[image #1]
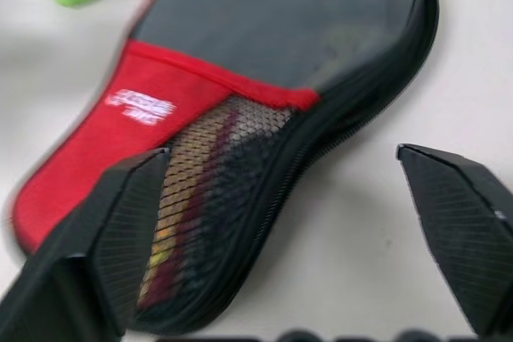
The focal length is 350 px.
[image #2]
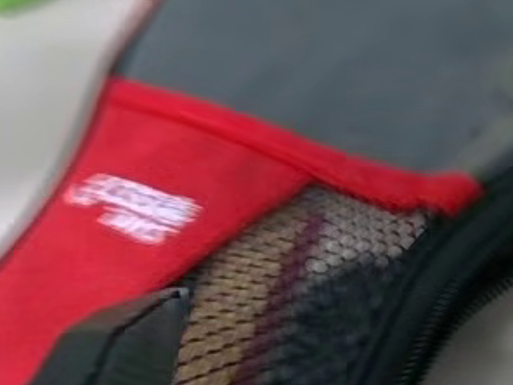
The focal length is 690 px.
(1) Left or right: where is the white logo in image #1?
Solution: left
